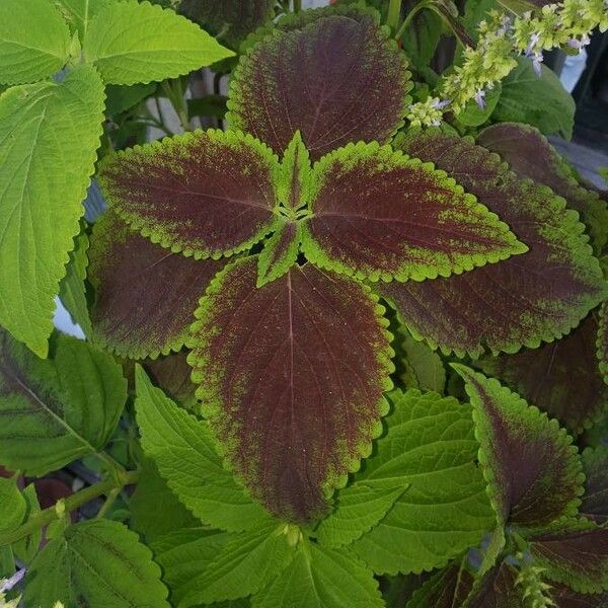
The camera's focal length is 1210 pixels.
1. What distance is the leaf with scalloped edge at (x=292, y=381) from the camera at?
about 43.7 centimetres
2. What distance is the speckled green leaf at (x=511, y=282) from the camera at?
about 45.7 centimetres
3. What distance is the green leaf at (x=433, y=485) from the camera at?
about 48.5 centimetres
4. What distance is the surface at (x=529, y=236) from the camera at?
about 45.4 centimetres
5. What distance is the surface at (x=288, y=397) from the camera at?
about 43.6 centimetres
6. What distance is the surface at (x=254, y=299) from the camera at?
about 45.2 centimetres
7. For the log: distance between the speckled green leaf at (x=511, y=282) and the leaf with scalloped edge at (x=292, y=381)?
about 9.2 centimetres
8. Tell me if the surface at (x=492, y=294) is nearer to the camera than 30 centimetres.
no
